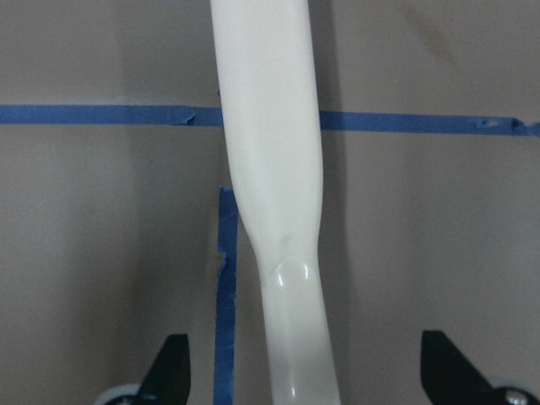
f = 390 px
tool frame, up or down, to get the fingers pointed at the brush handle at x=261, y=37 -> up
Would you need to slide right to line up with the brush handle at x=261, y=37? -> no
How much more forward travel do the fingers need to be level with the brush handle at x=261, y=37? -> 8 millimeters
